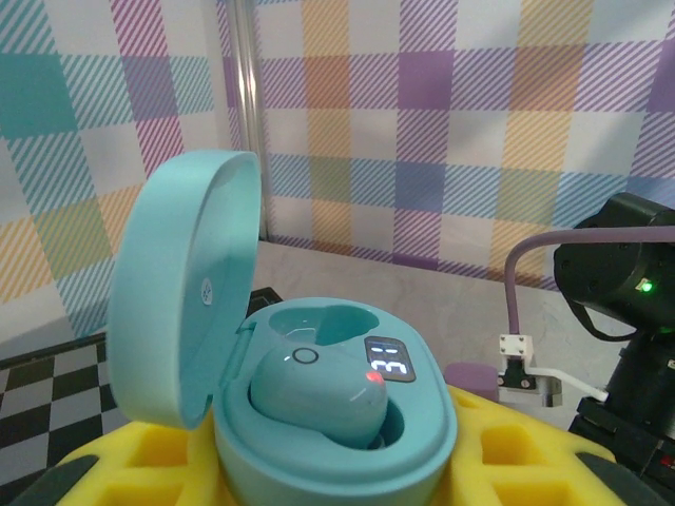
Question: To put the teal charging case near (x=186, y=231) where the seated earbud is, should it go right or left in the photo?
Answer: right

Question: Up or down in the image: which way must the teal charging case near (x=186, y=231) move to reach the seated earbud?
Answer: down

